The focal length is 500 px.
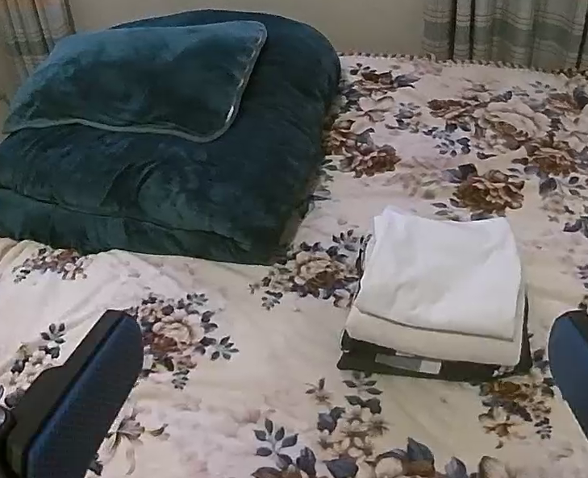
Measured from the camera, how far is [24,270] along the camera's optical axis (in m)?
0.83

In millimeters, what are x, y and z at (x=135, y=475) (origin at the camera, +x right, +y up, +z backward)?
(-206, -307, -559)

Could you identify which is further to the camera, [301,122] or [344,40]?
[344,40]

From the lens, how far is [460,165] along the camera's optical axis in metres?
0.91

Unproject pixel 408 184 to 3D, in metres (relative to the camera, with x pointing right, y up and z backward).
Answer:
(0.210, 0.099, -0.887)

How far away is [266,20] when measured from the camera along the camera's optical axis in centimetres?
106.1

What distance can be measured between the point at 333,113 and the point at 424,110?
0.679ft

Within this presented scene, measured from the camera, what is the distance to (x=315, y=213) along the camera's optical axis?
2.841 ft

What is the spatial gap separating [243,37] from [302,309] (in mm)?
563

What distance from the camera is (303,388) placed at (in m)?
0.64

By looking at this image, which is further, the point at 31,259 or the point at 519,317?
the point at 31,259

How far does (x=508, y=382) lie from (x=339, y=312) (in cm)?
26.3

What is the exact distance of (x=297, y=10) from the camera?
4.550ft

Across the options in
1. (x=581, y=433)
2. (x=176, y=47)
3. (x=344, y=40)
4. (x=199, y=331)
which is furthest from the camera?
(x=344, y=40)

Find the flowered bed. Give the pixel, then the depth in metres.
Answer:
(260, 428), 0.602 metres

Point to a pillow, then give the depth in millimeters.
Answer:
(145,78), 905 millimeters

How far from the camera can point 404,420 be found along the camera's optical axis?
591mm

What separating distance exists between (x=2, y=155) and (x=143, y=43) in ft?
1.28

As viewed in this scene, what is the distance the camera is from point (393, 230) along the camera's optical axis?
636 mm
